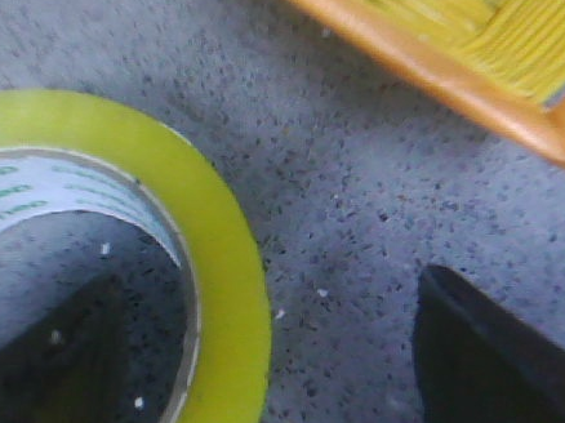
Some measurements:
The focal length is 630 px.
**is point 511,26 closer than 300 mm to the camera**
yes

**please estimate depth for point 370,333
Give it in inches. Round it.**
7

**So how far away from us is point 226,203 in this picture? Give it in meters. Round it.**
0.14

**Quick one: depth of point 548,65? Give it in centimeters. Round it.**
15

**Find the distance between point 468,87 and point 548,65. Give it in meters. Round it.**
0.02

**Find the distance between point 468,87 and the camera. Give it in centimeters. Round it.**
14

